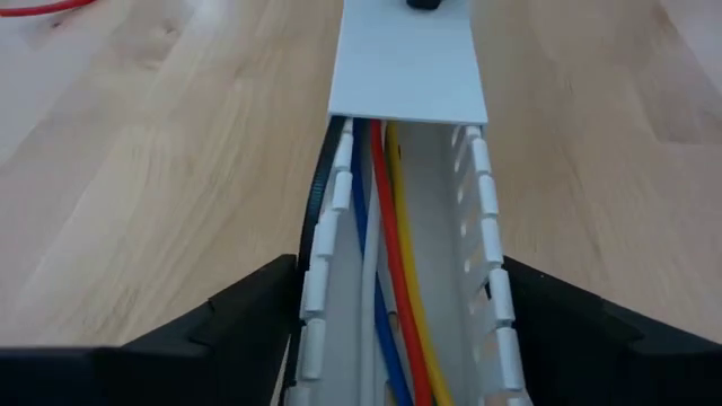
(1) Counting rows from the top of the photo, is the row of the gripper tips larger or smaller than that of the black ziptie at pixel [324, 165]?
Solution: The row number is larger for the gripper tips.
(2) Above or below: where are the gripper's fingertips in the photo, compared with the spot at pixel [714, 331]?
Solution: In the photo, the gripper's fingertips are above the spot at pixel [714, 331].
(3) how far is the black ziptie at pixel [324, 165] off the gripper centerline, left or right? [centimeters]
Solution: It comes to 2.2 cm to the left.
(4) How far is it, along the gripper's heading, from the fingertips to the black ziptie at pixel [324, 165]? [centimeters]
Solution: About 1.1 cm, forward only.
